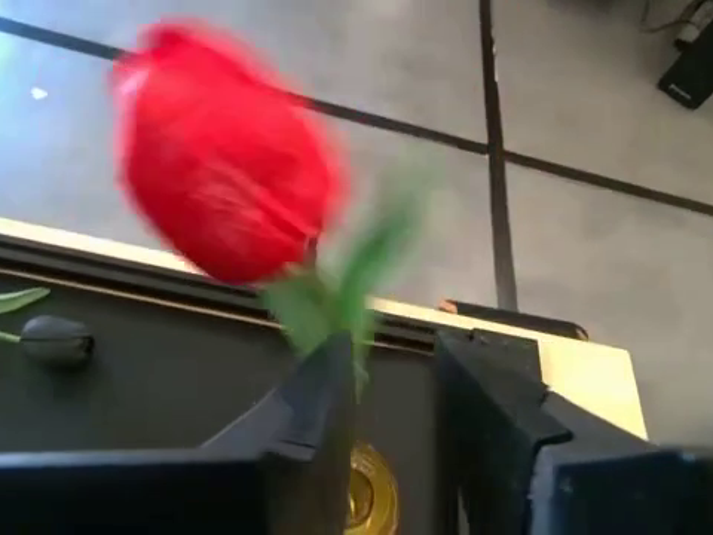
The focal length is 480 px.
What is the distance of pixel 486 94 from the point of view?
7.061ft

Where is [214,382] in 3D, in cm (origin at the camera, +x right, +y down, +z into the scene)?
(-10.5, 8.5, 35.8)

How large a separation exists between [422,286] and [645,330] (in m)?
0.805

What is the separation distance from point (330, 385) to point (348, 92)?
198.9 cm

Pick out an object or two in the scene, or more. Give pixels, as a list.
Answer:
- red tulip (225,149)

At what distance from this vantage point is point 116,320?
14.38 inches

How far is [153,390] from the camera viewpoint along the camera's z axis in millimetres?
345

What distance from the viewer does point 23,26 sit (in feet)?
5.605

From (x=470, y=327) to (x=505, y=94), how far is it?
6.710ft

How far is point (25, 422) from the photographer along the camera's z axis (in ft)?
1.038

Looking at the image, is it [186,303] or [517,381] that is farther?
[186,303]

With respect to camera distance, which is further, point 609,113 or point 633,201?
point 609,113

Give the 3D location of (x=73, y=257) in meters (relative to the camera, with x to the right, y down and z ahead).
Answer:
(-0.217, -0.007, 0.369)

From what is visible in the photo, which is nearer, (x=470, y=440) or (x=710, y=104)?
(x=470, y=440)

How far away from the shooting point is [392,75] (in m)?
2.062

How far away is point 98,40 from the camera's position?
1752 millimetres

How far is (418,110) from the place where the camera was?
197.5cm

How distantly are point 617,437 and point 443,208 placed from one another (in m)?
1.693
